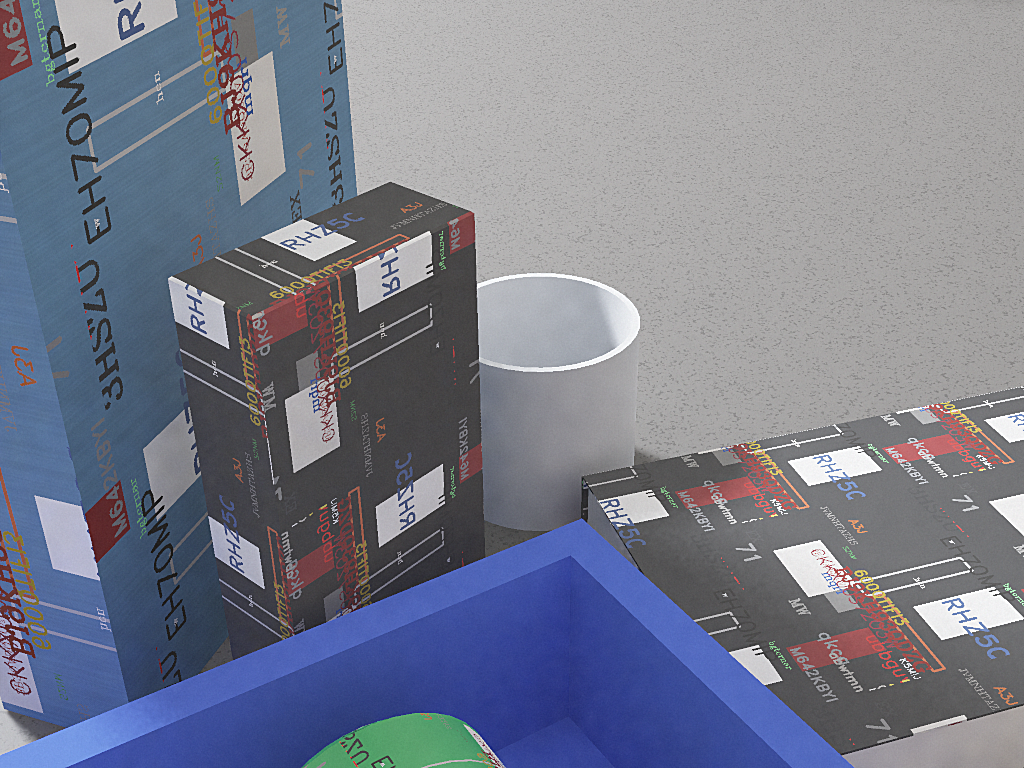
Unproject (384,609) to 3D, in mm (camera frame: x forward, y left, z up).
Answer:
(403, 39, -68)

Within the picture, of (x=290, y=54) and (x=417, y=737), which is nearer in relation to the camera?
(x=417, y=737)

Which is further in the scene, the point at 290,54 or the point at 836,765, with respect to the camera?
the point at 290,54

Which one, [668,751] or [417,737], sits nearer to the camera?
[417,737]

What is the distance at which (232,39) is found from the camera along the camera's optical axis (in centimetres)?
43.3

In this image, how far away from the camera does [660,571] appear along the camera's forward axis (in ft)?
1.566

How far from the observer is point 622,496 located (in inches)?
20.30

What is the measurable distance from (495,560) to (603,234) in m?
0.403

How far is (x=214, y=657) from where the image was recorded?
1.618 ft

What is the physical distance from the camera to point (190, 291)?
14.39 inches

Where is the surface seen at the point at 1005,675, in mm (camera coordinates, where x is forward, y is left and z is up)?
(431, -160, -95)

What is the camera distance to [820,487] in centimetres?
51.9

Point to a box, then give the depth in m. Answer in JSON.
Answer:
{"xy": [336, 409], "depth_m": 0.388}

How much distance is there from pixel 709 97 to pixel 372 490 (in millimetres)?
653

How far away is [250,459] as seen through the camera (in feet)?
1.254

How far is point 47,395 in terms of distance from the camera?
379mm

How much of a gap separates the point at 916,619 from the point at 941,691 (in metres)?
0.034

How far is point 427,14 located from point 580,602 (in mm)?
852
